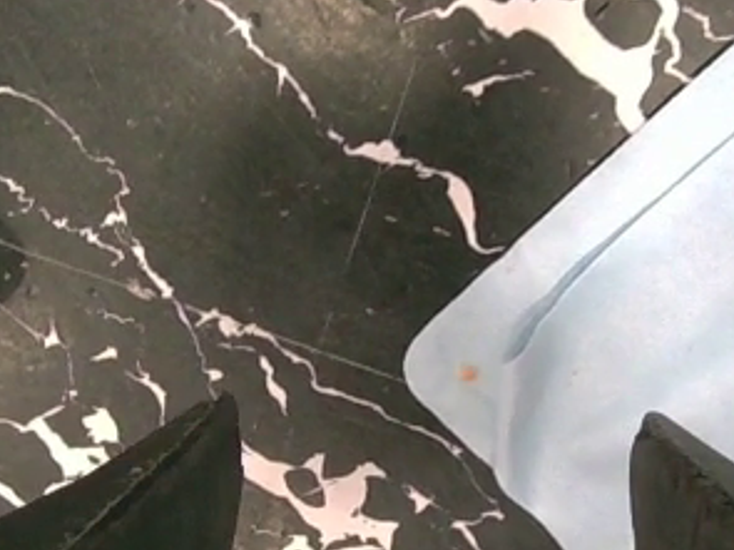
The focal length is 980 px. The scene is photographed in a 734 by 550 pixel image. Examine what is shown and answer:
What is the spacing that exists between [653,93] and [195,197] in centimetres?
8.2

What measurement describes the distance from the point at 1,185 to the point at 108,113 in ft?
0.08

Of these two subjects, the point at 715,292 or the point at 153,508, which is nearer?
the point at 153,508

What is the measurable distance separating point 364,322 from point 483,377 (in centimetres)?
2.5

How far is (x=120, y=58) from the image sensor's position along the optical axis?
0.17 meters

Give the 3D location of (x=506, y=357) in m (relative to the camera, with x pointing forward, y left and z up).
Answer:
(0.182, -0.026, -0.015)

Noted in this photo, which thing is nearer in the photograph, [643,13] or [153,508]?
[153,508]

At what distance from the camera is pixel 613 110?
16.6 cm

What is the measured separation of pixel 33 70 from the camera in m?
0.17

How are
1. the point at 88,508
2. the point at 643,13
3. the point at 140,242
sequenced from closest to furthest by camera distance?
the point at 88,508 < the point at 643,13 < the point at 140,242

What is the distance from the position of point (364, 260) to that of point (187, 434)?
0.195 feet

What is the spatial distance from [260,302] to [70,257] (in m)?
0.04

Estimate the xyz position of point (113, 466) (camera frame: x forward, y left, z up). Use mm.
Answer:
(116, 30, -23)

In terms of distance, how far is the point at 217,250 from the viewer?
7.12 inches

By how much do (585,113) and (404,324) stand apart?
0.05 metres

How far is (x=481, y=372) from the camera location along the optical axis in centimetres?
18.3

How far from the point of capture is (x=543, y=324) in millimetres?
179

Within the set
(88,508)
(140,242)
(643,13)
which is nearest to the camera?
(88,508)

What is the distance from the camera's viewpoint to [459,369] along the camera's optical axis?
18.3 cm

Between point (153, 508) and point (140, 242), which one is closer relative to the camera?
point (153, 508)

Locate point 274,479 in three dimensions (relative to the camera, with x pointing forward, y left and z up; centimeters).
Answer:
(19.5, 1.8, -4.1)

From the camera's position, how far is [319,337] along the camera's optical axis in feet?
0.60

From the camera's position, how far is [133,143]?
17.6cm
